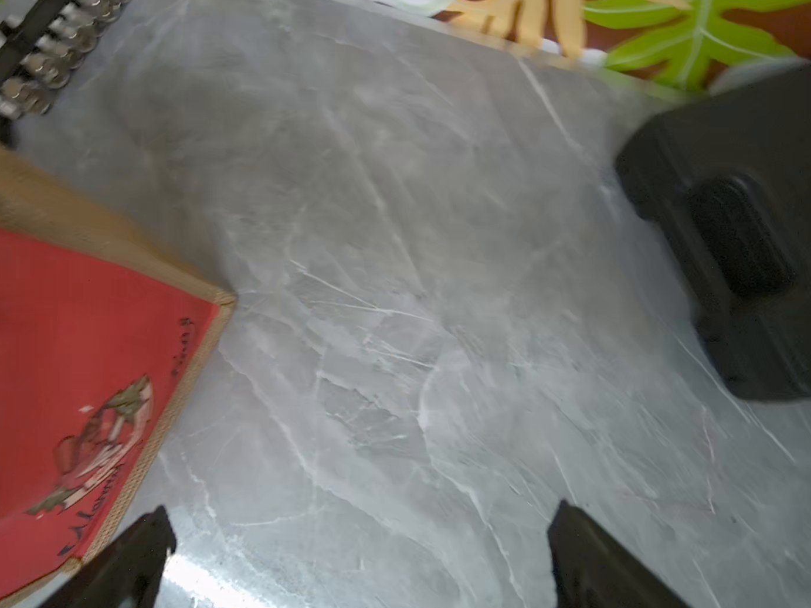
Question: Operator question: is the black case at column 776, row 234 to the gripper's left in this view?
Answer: No.

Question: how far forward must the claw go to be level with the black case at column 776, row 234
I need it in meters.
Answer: About 0.232 m.

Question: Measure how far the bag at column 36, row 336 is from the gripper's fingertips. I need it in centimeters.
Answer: About 18.3 cm.

